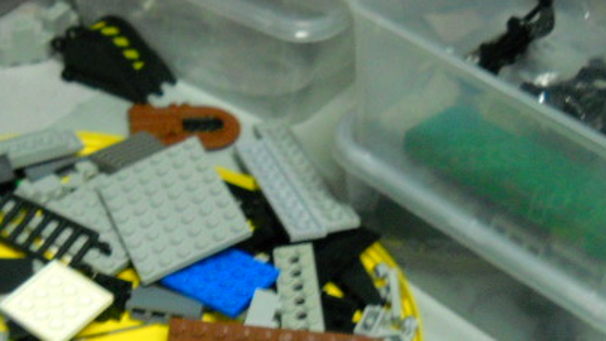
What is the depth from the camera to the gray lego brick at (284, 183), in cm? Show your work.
Edge pixels: (247, 137), (312, 240)
Physical size parallel to the image plane ≈ 5.4 cm
Apparent size = √((312 − 247)² + (240 − 137)²) = 122 px
Focal length ≈ 1130 px
Depth = focal length × physical size ÷ apparent size = 1130 × 5.4 ÷ 122 = 50.0 cm
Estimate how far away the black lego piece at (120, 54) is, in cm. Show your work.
Edge pixels: (61, 74), (174, 74)
Physical size parallel to the image plane ≈ 5.7 cm
Apparent size = 174 − 61 = 113 px
Depth = focal length × physical size ÷ apparent size = 1130 × 5.7 ÷ 113 = 57.0 cm
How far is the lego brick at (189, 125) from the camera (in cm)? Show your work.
Edge pixels: (127, 117), (241, 131)
Physical size parallel to the image plane ≈ 5.3 cm
Apparent size = √((241 − 127)² + (131 − 117)²) = 115 px
Depth = focal length × physical size ÷ apparent size = 1130 × 5.3 ÷ 115 = 52.1 cm
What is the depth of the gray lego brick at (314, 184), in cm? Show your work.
Edge pixels: (266, 123), (349, 230)
Physical size parallel to the image plane ≈ 6.0 cm
Apparent size = √((349 − 266)² + (230 − 123)²) = 135 px
Depth = focal length × physical size ÷ apparent size = 1130 × 6.0 ÷ 135 = 50.2 cm
